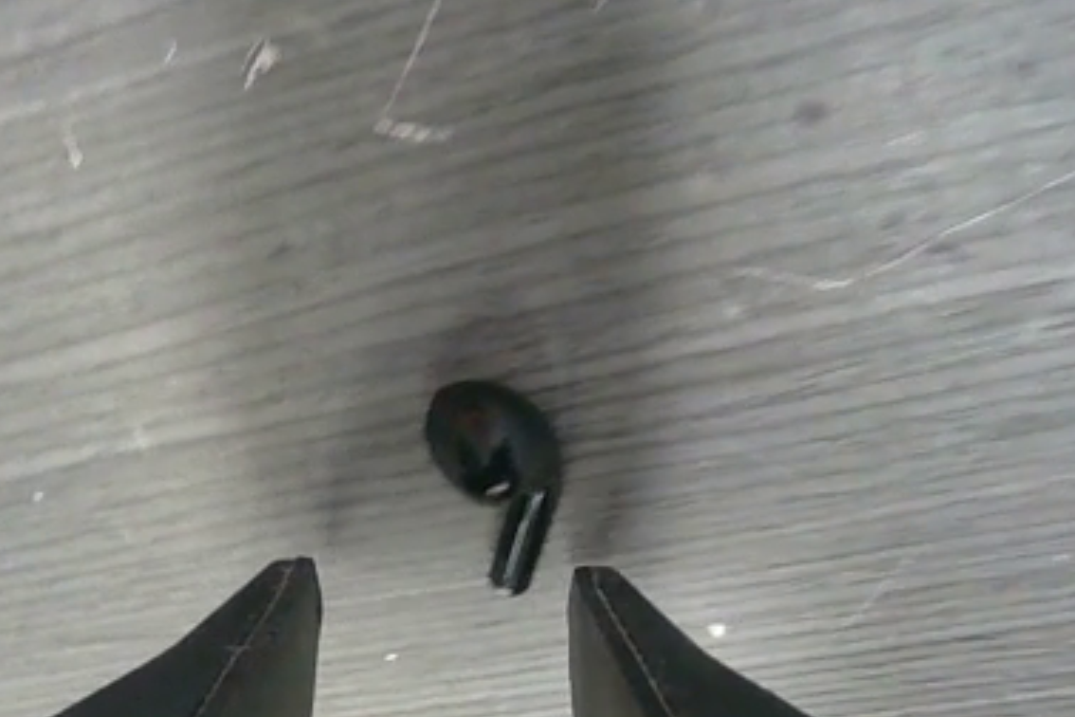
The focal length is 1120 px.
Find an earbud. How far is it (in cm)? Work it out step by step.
Location: (493, 448)
Edge pixels: (469, 495), (559, 453)
Size in pixels = sqrt((559 - 469)**2 + (495 - 453)**2) = 99 px
Actual size ~ 1.2 cm
Distance = focal length * actual size / size in pixels = 1120 * 1.2 / 99 = 13.6 cm
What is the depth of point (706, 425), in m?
0.139
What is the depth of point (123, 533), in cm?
15.9
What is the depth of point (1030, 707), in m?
0.157
